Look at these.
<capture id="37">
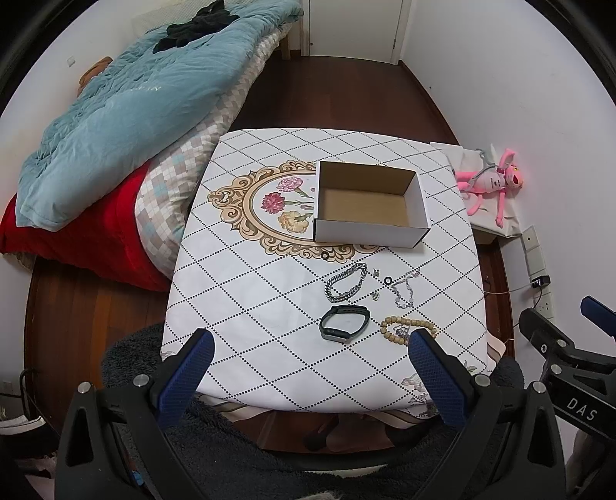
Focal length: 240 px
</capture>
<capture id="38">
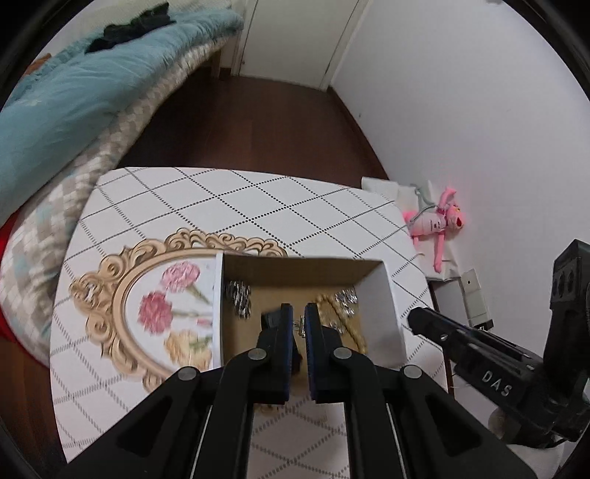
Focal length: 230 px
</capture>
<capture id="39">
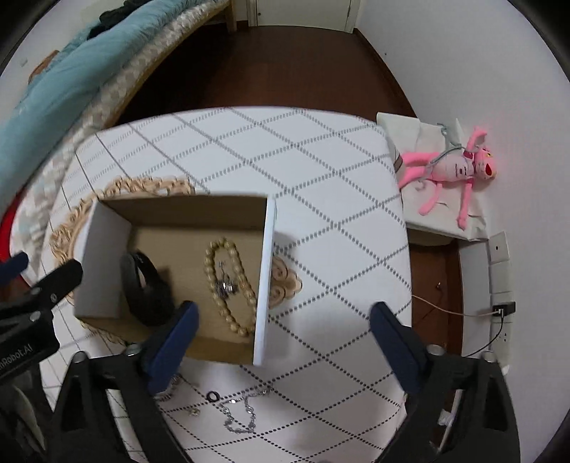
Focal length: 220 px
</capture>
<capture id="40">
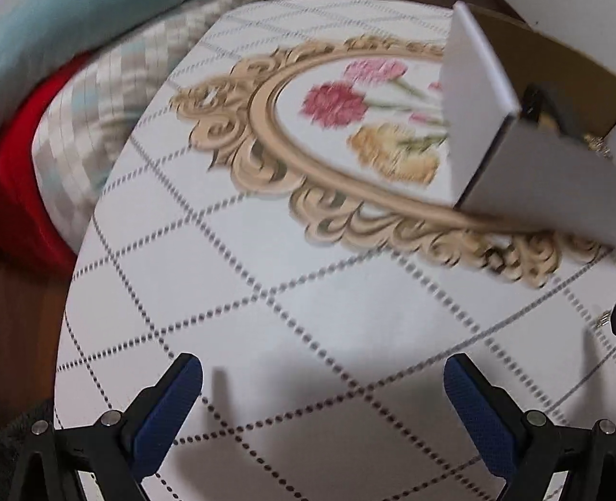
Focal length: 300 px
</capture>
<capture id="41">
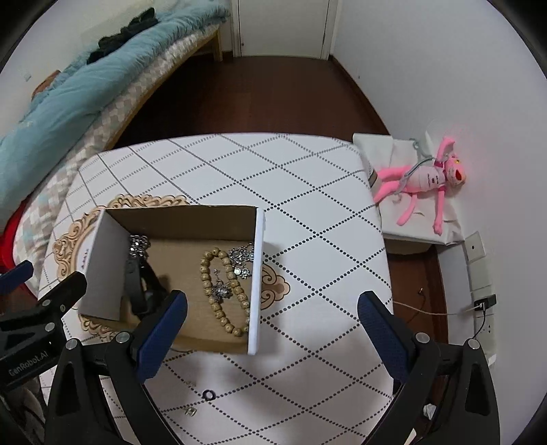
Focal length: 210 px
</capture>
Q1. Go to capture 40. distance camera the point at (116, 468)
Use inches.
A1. 1.7 in or so.

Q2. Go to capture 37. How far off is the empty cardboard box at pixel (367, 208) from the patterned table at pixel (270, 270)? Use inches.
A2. 8.2 in or so.

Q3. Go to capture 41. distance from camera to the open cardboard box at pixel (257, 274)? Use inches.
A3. About 6.1 in.

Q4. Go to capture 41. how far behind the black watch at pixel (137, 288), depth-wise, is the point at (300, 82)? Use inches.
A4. Around 42.5 in, I think.

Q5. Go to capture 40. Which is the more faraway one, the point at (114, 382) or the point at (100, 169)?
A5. The point at (100, 169) sits farther back.

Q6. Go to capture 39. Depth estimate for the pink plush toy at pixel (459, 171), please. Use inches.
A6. Somewhere near 18.4 in.

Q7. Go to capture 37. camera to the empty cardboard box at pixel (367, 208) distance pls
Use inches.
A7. I'd estimate 16.4 in.

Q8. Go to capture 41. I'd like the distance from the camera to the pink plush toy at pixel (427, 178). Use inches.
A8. About 20.7 in.

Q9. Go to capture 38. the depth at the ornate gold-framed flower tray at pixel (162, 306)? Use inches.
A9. Its depth is about 8.5 in.

